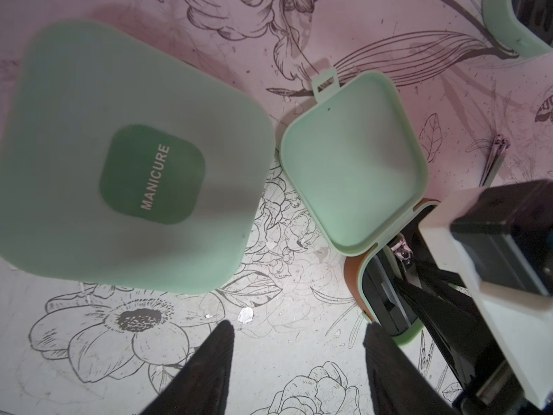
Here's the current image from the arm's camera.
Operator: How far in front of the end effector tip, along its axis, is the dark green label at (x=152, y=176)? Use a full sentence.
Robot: The along-axis distance from the fingertips to the dark green label at (x=152, y=176) works out to 43 millimeters.
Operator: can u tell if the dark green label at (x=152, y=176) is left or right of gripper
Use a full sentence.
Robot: In this image, the dark green label at (x=152, y=176) sits on the gripper's left.
